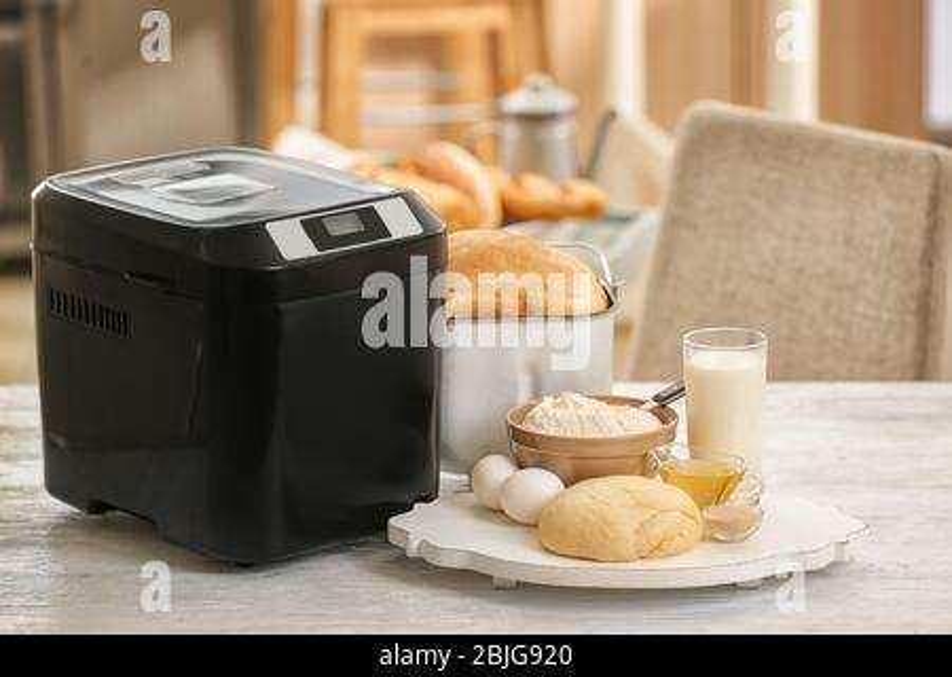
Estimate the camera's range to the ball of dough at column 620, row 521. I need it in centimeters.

240.1 centimeters.

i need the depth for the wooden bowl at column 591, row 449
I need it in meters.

2.506 meters.

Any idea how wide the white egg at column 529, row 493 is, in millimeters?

48 millimeters.

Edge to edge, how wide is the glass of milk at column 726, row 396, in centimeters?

6.1 centimeters.

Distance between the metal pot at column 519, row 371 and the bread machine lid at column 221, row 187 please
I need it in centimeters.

28.7 centimeters.

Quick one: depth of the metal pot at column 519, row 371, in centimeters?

260.8 centimeters.

